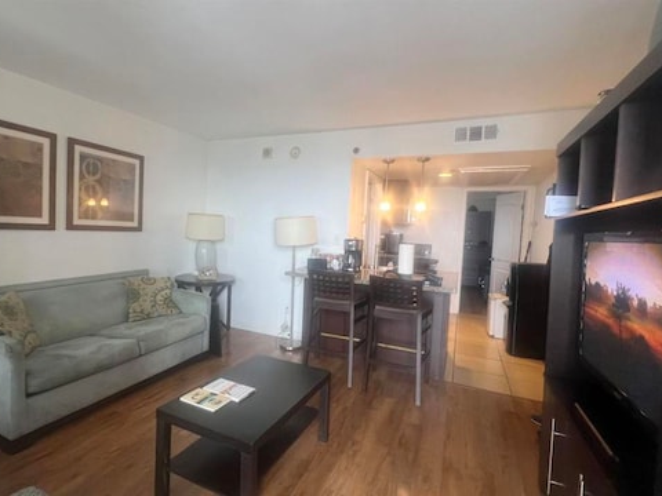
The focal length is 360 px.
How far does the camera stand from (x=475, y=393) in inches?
129

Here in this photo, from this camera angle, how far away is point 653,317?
4.68 ft

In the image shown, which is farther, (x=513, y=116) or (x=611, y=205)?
(x=513, y=116)

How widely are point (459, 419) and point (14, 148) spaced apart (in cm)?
399

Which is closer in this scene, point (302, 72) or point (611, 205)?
point (611, 205)

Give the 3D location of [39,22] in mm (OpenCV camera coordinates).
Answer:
(-1699, -1312, 1893)

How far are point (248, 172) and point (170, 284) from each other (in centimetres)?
183

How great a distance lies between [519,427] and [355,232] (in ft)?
8.12

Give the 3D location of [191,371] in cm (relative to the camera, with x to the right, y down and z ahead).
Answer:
(-131, 114, 318)

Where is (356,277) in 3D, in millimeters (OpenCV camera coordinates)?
(225, 291, 3567)

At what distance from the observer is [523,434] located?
2.65m

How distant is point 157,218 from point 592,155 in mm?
3872

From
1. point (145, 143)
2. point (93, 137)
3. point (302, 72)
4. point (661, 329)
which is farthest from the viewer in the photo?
point (145, 143)

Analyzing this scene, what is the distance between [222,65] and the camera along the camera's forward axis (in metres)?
2.47

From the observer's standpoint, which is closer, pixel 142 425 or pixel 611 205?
pixel 611 205

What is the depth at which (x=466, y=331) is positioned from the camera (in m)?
5.29

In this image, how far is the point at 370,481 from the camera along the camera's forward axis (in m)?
2.01

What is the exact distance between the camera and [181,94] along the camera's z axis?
119 inches

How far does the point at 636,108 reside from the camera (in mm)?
1431

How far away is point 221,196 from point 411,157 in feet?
8.06

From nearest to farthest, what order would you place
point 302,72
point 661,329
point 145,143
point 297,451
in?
point 661,329
point 297,451
point 302,72
point 145,143

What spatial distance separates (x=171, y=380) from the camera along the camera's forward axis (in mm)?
2976

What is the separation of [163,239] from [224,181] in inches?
45.4
